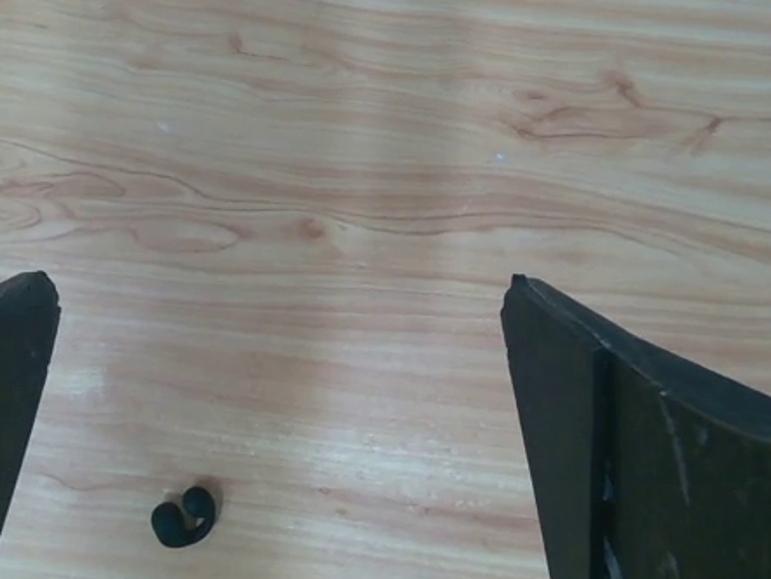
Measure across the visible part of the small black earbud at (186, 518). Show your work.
Physical size ~ 2.7 cm
Opposite edges: (156, 535), (214, 504)
Size in the image = sqrt((214 - 156)**2 + (535 - 504)**2) = 66 px
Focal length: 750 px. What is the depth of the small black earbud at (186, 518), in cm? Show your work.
Distance = focal length * physical size / size in the image = 750 * 2.7 / 66 = 30.7 cm
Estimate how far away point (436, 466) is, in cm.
31.4
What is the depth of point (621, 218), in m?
0.309
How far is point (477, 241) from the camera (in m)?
0.311
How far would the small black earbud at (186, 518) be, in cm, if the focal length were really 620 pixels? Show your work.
Distance = focal length * physical size / size in the image = 620 * 2.7 / 66 = 25.4 cm
